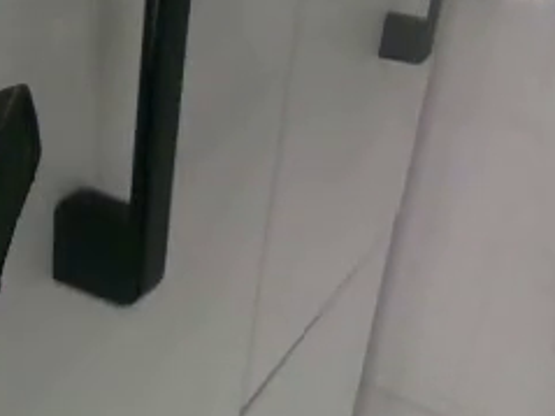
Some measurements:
please estimate depth for pixel (261,345) 35.4 cm
Give the 3D distance separating pixel (49,212) and pixel (356,182). 24.3 cm
Range to pixel (388,40)? 36.3 cm
At what distance from the camera does pixel (426,124) appear? 59.4 cm
Looking at this photo, what's the depth of pixel (356,182)? 40.7 cm
camera to pixel (49,212) distance pls 18.5 cm
Please tell me the depth of pixel (272,166) as seen from the camera. 29.5 cm
